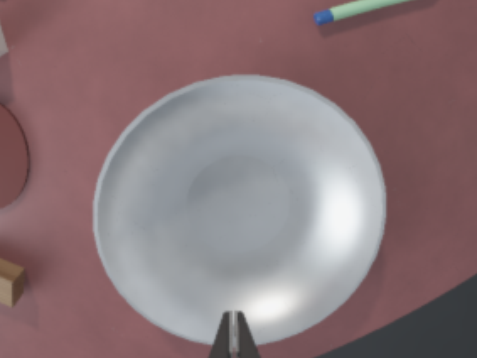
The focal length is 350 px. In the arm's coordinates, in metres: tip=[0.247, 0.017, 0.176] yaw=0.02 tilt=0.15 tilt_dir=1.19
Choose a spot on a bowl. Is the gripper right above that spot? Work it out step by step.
Bowl: pixel (240, 208)
Where the gripper would land: (221, 207)
Gap right in the image ≈ 0.014 m
Gap up in the image ≈ -0.001 m
Image right, in the arm's axes = (cos(yaw), sin(yaw)) = (cos(0.02), sin(0.02)) = (1.000, 0.020)
Image up, in the arm's axes = (-sin(yaw), cos(yaw)) = (-0.020, 1.000)
Move = gap right * image right + gap up * image up = 0.014 * (1.000, 0.020) + (-0.001) * (-0.020, 1.000) = (0.014, -0.001) m
Goal = tip + move = (0.247, 0.017) + (0.014, -0.001) = (0.261, 0.016) m
Length of the move = sqrt(0.014^2 + (-0.001)^2) = 0.014 m
Lined up (within 0.02 m)? 0.014 < 0.02, so yes
